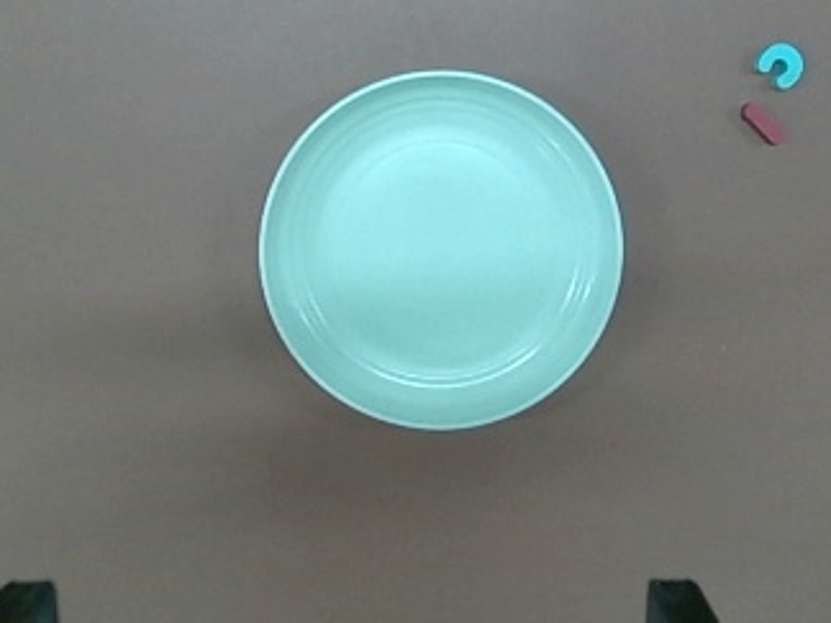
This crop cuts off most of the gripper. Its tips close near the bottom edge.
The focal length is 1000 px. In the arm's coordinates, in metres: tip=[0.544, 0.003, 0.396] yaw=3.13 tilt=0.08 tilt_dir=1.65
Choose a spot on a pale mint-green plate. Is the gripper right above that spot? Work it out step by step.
Pale mint-green plate: at (442, 216)
Spot straight below the gripper: (394, 218)
Gap right in the image: about 0.026 m
Gap up in the image: about 0.000 m
Image right, in the arm's axes = (cos(yaw), sin(yaw)) = (cos(3.13), sin(3.13)) = (-1.000, 0.012)
Image up, in the arm's axes = (-sin(yaw), cos(yaw)) = (-0.012, -1.000)
Move = gap right * image right + gap up * image up = 0.026 * (-1.000, 0.012) + 0.000 * (-0.012, -1.000) = (-0.026, 0.000) m
Target = tip + move = (0.544, 0.003) + (-0.026, 0.000) = (0.518, 0.003) m
Distance to move = sqrt((-0.026)^2 + 0.000^2) = 0.026 m
Lined up (within 0.02 m)? 0.026 >= 0.02, so no
